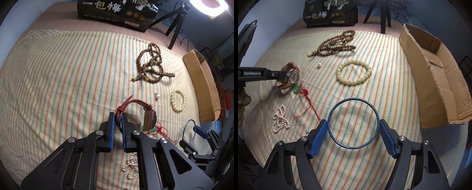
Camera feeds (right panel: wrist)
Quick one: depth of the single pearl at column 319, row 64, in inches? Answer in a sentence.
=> From where the picture was taken, the single pearl at column 319, row 64 is about 6.6 in away.
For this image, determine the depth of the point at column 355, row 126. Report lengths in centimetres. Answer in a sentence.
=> Seen from the camera, the point at column 355, row 126 lies at a depth of 12.4 cm.
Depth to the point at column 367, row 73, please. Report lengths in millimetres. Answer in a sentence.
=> The distance from the camera to the point at column 367, row 73 is 154 mm.
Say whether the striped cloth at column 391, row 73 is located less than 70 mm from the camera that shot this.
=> no
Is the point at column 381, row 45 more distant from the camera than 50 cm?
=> no
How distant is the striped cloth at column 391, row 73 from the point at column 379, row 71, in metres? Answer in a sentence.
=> A string stretched from the point at column 379, row 71 to the striped cloth at column 391, row 73 would measure 0.024 m.
